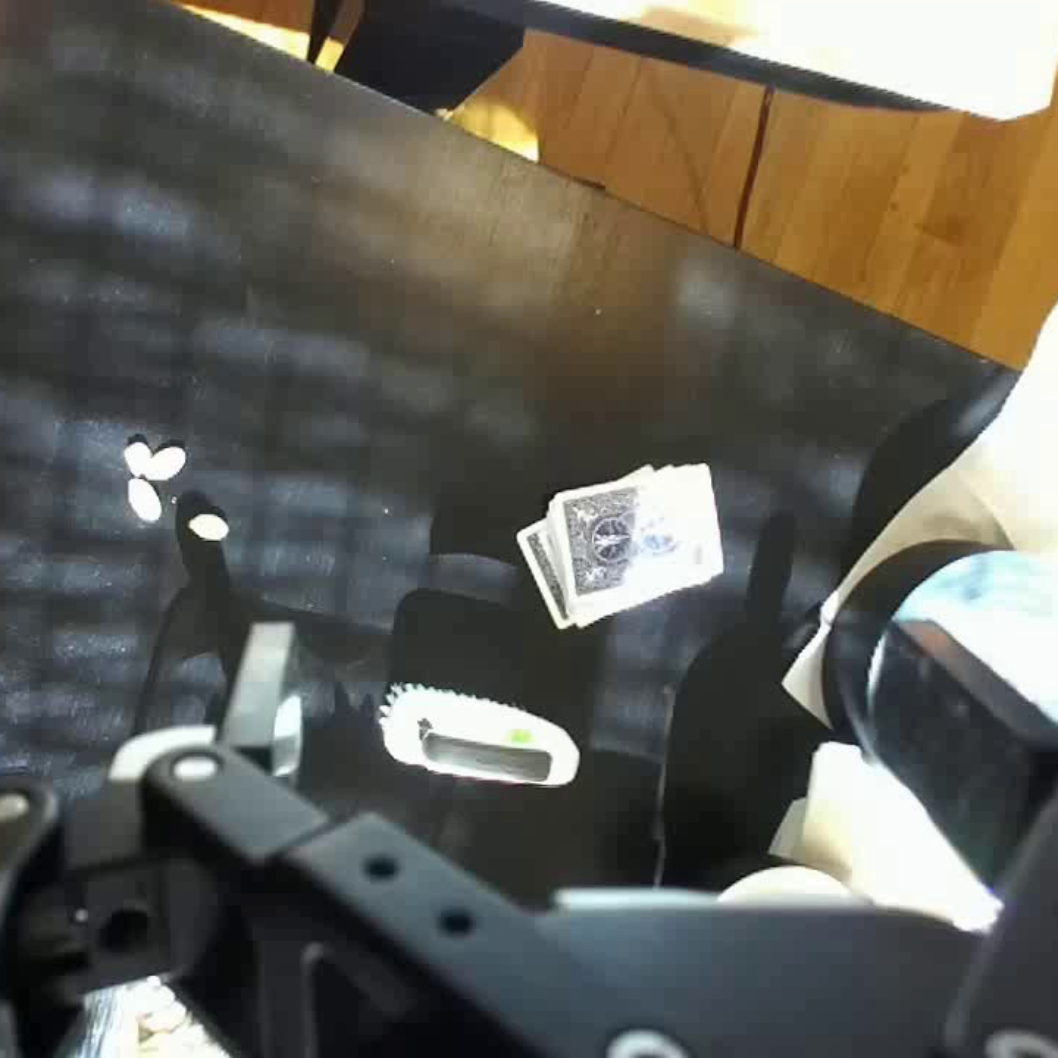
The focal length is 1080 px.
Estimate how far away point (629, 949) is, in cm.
8.9
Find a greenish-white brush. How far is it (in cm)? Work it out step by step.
Pixel: (478, 735)
Opposite edges: (378, 718), (578, 761)
Apparent size = √((578 - 378)² + (761 - 718)²) = 205 px
Actual size ≈ 11.4 cm
Depth = focal length · actual size / apparent size = 1080 · 11.4 / 205 = 60.1 cm
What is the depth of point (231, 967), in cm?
11.0
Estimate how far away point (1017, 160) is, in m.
1.453
